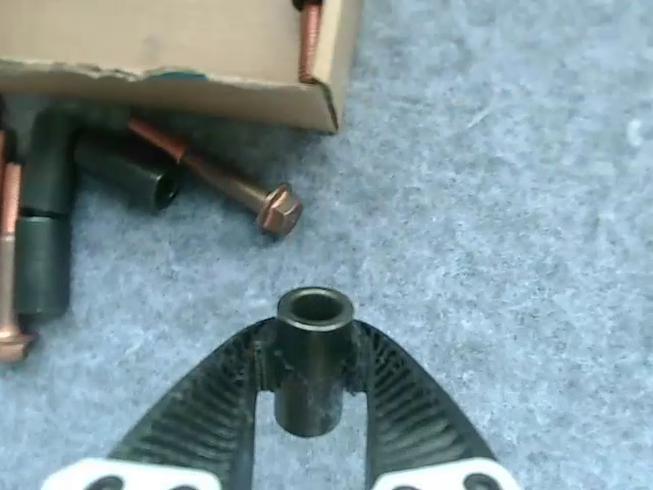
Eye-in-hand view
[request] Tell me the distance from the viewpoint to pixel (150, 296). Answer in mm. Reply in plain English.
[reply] That's 179mm.
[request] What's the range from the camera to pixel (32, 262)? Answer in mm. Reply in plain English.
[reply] I'd say 170mm.
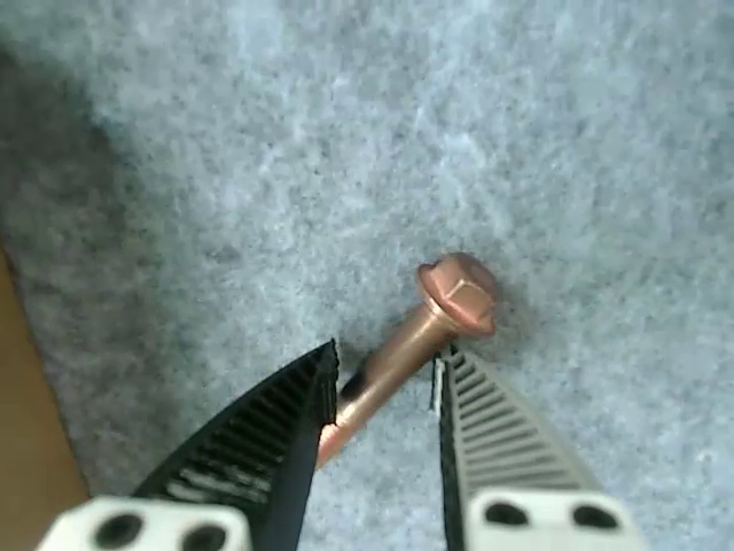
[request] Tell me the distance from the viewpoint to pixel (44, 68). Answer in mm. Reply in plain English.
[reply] That's 96mm.
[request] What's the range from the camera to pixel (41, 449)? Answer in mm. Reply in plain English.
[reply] I'd say 120mm.
